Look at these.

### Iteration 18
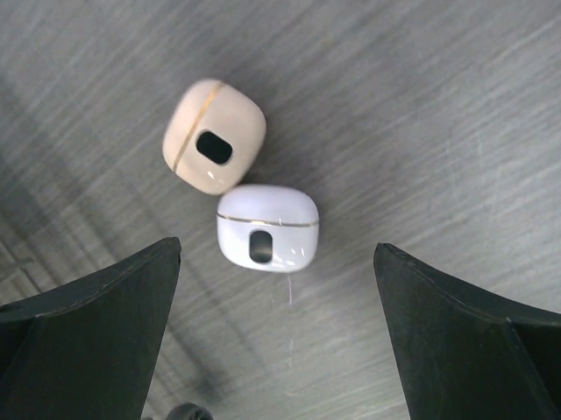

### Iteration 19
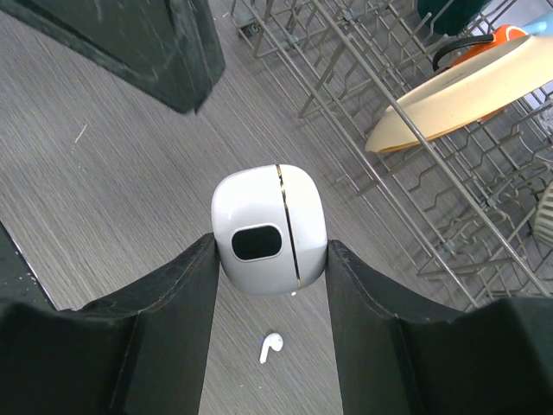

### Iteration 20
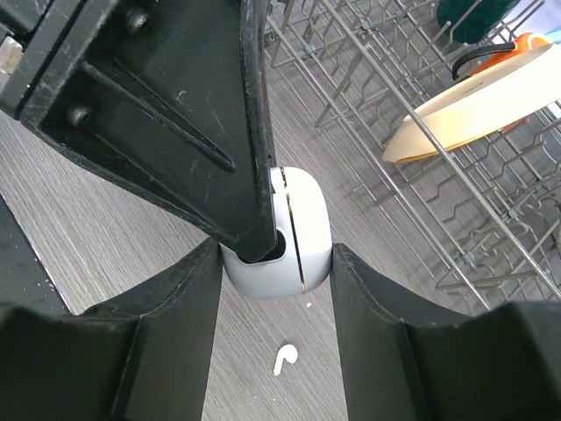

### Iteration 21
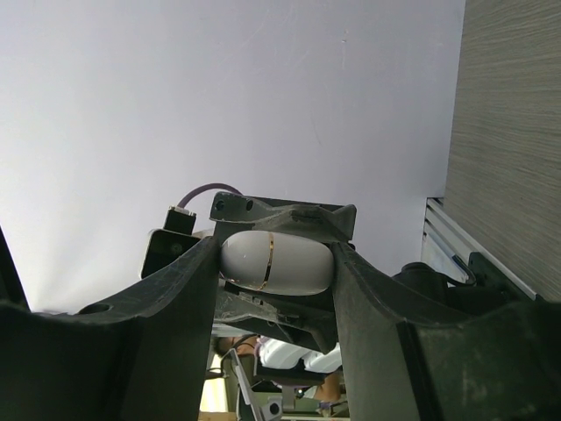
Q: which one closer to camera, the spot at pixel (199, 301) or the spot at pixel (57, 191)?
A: The spot at pixel (199, 301) is closer to the camera.
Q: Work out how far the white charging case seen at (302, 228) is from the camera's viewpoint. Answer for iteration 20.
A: 128 millimetres.
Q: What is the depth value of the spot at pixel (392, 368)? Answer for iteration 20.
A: 63 millimetres or so.
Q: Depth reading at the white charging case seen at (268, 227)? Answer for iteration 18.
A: It's roughly 169 millimetres from the lens.
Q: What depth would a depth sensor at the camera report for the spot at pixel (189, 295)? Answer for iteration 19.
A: Roughly 94 millimetres from the viewpoint.
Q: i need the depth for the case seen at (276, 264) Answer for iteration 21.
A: I'd estimate 130 millimetres.
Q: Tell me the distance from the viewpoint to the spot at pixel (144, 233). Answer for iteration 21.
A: Roughly 730 millimetres from the viewpoint.
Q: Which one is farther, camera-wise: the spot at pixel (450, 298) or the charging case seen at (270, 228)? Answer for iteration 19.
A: The spot at pixel (450, 298) is deeper.
